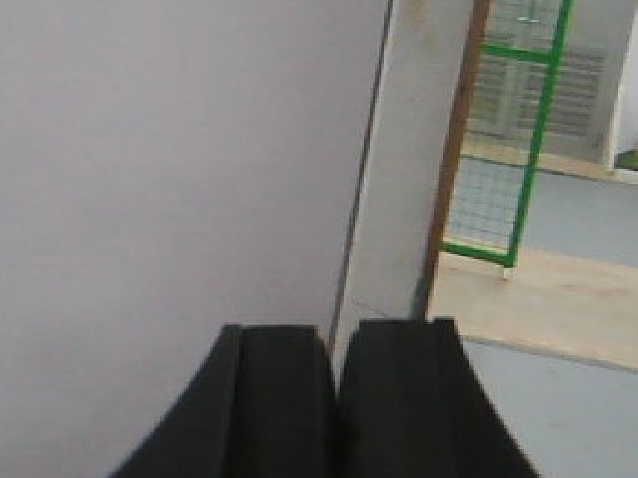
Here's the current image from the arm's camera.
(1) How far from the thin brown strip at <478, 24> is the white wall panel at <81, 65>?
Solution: 191 millimetres
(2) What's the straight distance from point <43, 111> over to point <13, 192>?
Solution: 48 millimetres
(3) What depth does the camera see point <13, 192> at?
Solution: 475 millimetres
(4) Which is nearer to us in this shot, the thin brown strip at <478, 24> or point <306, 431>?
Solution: point <306, 431>
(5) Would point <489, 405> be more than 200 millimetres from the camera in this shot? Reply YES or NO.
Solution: NO
